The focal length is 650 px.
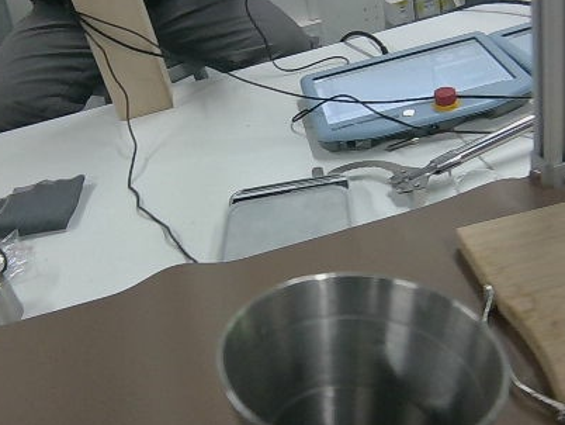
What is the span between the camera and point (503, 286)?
0.44m

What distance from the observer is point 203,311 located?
0.50 metres

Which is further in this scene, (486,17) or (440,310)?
(486,17)

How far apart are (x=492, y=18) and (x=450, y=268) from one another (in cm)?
76.1

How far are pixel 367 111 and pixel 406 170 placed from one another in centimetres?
13.9

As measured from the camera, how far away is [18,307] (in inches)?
28.25

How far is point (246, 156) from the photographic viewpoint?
0.91 meters

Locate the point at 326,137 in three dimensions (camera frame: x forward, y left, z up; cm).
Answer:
(84.7, -5.8, 9.8)

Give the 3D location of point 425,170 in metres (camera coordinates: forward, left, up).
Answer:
(0.744, -0.163, 0.048)

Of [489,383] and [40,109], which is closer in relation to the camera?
[489,383]

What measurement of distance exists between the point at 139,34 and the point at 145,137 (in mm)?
162

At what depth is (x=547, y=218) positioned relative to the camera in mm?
488

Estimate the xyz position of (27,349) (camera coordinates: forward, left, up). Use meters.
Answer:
(0.512, 0.196, -0.105)

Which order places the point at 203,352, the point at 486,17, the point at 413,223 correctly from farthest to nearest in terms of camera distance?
1. the point at 486,17
2. the point at 413,223
3. the point at 203,352

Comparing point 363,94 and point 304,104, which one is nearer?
point 363,94

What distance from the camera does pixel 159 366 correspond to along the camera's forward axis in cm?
46.8

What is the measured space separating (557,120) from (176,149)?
0.59m

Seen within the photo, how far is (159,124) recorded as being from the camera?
3.453ft

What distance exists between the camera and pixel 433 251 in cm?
50.3

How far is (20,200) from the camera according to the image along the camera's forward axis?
894mm

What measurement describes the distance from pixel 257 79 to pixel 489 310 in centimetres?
76.1

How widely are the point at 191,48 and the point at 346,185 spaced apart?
67.3 cm

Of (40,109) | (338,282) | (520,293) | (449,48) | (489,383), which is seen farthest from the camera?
(40,109)
